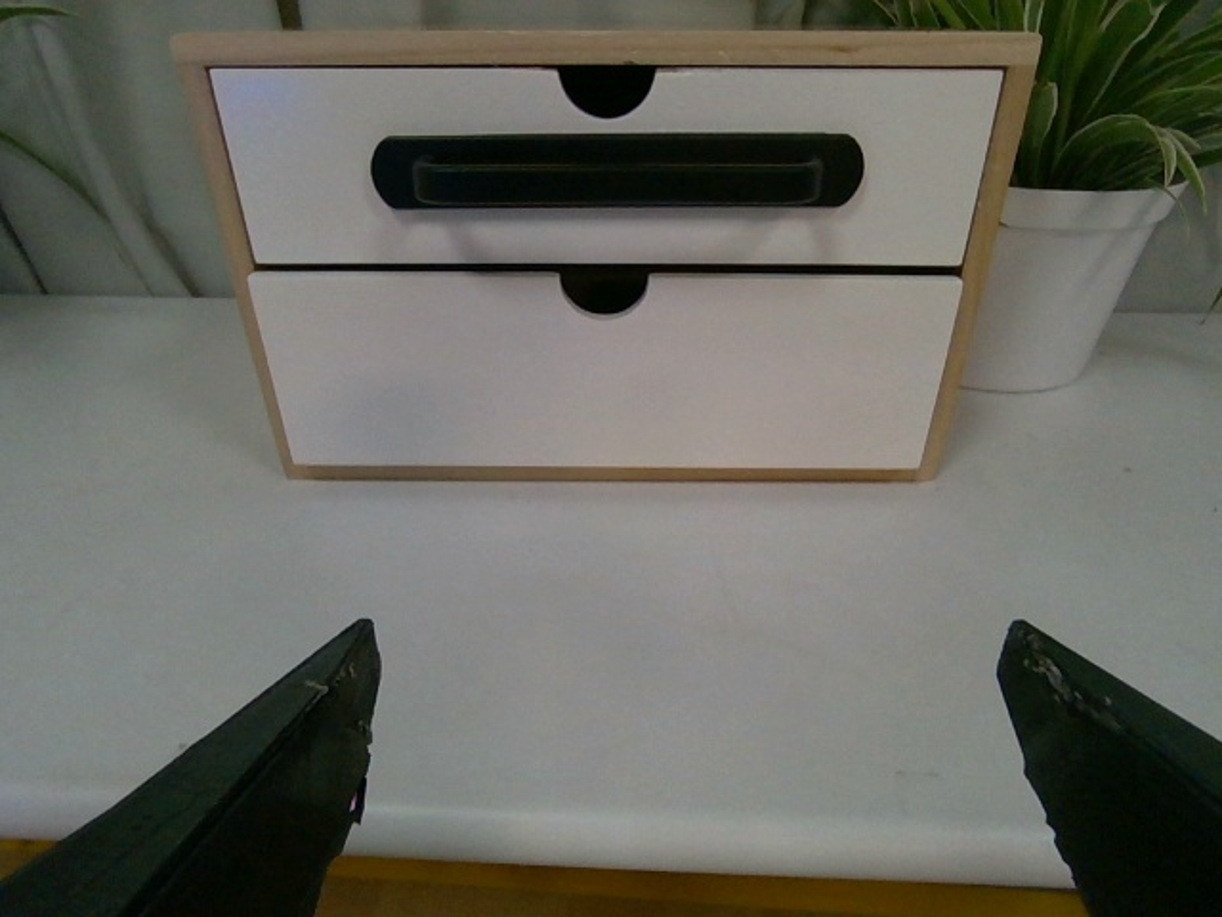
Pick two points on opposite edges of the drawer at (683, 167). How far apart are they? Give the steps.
Real size: about 31.9 cm
Edge pixels: (231, 167), (982, 167)
Apparent size = 982 - 231 = 751 px
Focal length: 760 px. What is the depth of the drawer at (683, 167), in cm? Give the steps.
Distance from the camera = focal length * real size / apparent size = 760 * 31.9 / 751 = 32.3 cm
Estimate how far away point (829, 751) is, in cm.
26.2
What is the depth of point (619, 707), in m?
0.279
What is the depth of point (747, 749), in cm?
26.3
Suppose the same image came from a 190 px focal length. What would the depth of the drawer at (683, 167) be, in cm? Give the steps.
Distance from the camera = focal length * real size / apparent size = 190 * 31.9 / 751 = 8.1 cm
